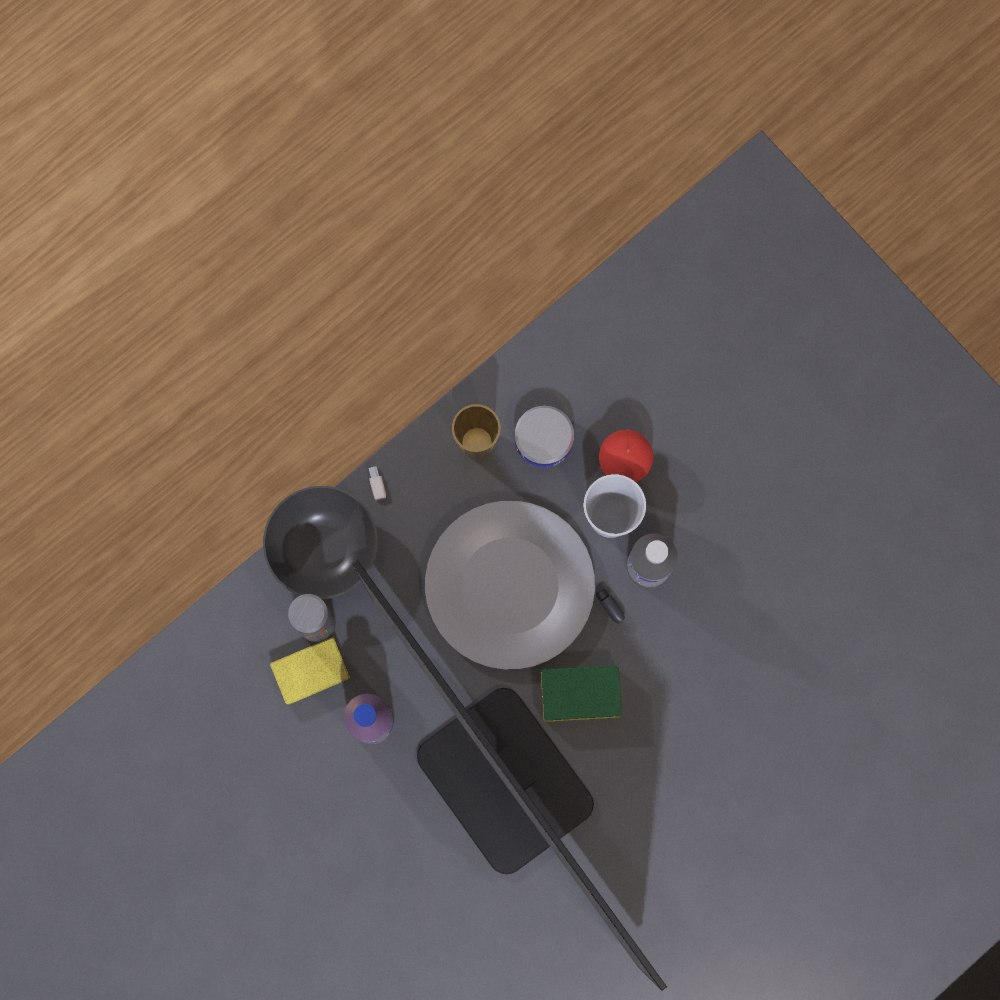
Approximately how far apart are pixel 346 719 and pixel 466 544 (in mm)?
317

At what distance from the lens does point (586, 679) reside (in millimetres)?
2587

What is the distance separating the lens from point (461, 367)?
363.7 cm

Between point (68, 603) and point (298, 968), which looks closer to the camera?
point (298, 968)

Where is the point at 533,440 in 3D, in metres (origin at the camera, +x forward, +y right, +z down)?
(2.647, 0.048, -0.085)

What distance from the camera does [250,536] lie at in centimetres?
357.9

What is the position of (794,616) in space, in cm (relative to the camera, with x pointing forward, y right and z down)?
(263.9, 41.8, 16.5)

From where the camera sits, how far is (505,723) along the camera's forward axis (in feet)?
8.539

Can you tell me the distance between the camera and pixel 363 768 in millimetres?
2602

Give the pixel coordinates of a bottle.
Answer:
[651, 560]

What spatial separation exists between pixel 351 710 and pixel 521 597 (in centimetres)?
30.8

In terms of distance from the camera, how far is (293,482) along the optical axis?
3.598 m

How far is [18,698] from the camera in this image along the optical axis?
11.565 ft

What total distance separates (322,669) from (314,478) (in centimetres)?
104.2

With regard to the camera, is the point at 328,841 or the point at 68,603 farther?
the point at 68,603

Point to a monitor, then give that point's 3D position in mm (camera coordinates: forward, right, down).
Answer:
[488, 791], at (2586, -16, 406)

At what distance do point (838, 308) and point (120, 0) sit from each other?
1.801 m

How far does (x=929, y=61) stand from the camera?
12.295ft
